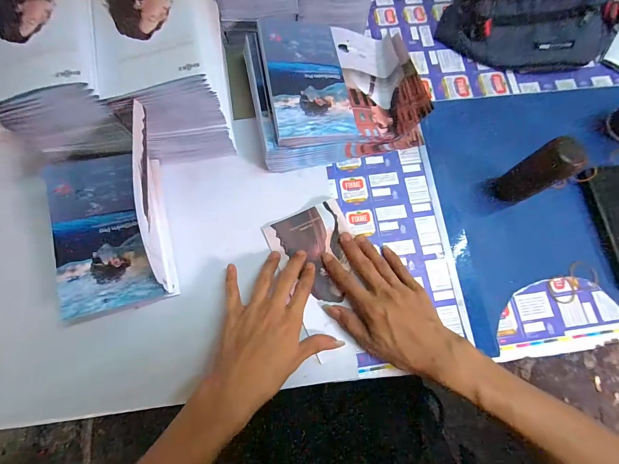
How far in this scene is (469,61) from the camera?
18.68 inches

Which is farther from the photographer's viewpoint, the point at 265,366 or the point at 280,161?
the point at 280,161

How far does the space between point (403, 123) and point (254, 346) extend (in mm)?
332

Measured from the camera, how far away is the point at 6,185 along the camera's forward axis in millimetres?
399

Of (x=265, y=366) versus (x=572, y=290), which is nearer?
(x=265, y=366)

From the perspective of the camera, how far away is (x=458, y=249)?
0.395 m

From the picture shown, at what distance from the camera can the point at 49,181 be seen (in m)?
0.337

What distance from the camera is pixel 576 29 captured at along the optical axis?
0.444 meters

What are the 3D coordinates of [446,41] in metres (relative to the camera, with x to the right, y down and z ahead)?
(0.216, -0.300, 0.481)

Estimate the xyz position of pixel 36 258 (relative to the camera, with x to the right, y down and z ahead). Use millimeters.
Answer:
(-358, 35, 400)

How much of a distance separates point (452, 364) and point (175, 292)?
0.307 m

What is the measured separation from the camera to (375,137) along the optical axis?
40.0 centimetres

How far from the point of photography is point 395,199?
41.1 cm

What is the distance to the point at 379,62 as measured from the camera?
0.455 meters

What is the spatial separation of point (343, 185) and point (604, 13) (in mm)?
459

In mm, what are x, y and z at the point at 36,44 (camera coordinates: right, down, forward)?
(-249, -171, 278)

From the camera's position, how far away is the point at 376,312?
0.332m

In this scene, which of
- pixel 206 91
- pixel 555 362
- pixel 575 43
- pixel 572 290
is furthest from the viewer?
pixel 555 362

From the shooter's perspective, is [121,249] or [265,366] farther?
[121,249]

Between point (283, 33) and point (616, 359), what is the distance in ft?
5.000

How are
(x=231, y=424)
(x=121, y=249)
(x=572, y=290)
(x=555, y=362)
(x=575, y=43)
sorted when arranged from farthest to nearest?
(x=555, y=362)
(x=575, y=43)
(x=572, y=290)
(x=121, y=249)
(x=231, y=424)

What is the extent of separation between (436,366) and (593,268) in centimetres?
27.0

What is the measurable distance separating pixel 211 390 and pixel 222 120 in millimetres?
281
